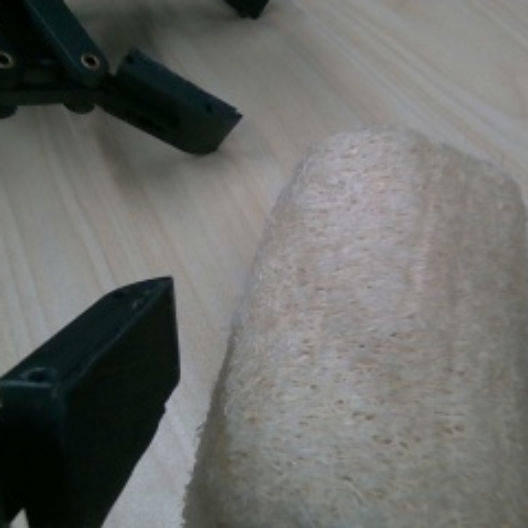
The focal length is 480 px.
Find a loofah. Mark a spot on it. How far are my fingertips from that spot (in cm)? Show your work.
Where the fingertips would meet: pixel (371, 291), depth ≈ 11.2 cm
Loofah: pixel (368, 432), depth ≈ 6.9 cm
Forward = object depth - fingertip depth = 6.9 - 11.2 = -4.3 cm
Right of the fingertips ≈ -0.4 cm
Down from the fingertips ≈ 1.8 cm
Distance = √(forward² + right² + down²) = √((-4.3)² + (-0.4)² + 1.8²) = 4.7 cm
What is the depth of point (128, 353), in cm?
7.2
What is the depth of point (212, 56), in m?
0.210
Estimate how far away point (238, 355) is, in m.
0.086
